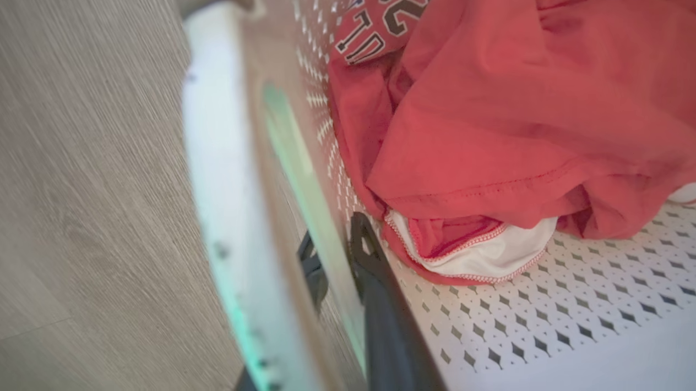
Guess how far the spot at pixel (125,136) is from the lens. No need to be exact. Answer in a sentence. It's 8 inches away.
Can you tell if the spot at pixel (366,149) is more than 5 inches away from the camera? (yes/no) yes
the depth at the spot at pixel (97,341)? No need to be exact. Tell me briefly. 11 inches, roughly.
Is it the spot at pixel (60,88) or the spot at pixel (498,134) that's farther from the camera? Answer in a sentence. The spot at pixel (60,88) is more distant.
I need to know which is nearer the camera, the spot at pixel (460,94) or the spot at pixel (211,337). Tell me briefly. Closer: the spot at pixel (460,94)
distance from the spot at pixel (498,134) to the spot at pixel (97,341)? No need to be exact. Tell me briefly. Roughly 17 inches in a straight line.
